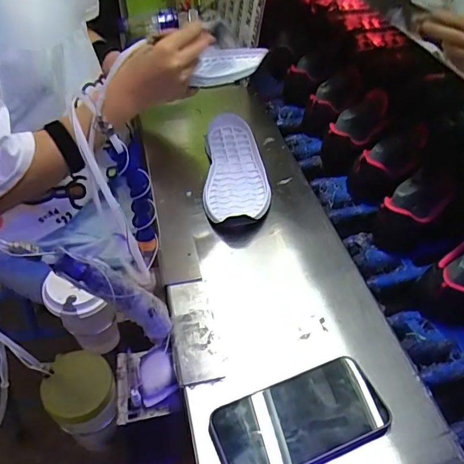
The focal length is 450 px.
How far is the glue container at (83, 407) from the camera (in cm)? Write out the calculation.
Edges: (84, 350), (85, 448)
Real size ≈ 11.4 cm
Apparent size = √((85 - 84)² + (448 - 350)²) = 98 px
Depth = focal length × real size / apparent size = 450 × 11.4 / 98 = 52.3 cm
